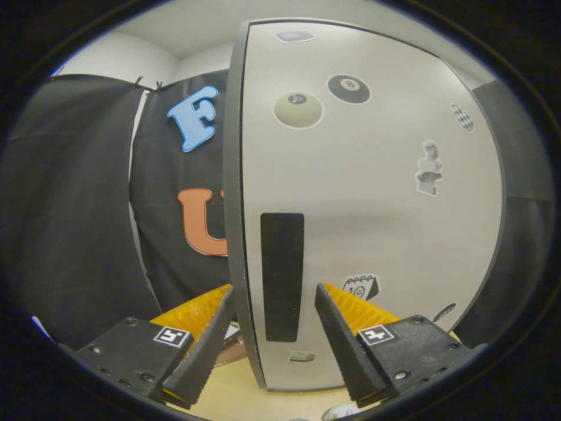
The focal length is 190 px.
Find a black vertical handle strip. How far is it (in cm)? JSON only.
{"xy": [281, 275], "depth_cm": 19.3}
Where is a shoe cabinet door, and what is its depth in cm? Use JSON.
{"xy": [375, 222], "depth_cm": 15.4}
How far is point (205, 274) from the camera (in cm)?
80.3
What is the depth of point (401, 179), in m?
0.148
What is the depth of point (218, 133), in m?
0.721
